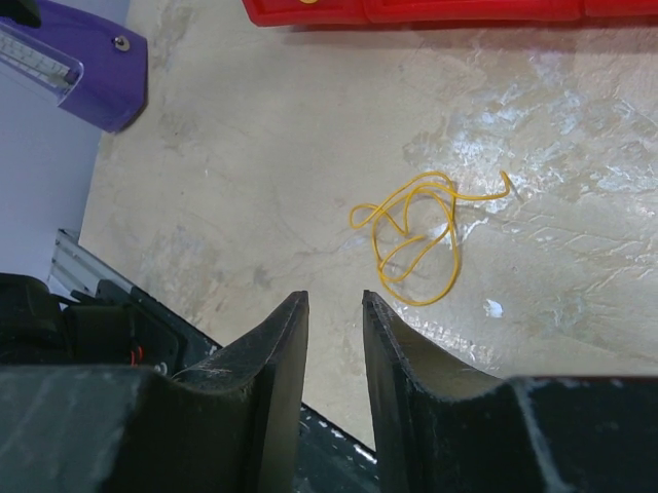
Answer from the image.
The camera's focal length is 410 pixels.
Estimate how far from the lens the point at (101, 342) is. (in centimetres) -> Around 38.7cm
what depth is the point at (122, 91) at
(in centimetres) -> Around 46.7cm
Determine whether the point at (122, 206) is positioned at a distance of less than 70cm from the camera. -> Yes
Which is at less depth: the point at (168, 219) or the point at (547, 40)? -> The point at (547, 40)
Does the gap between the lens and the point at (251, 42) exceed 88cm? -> No
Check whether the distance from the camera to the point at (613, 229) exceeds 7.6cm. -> Yes
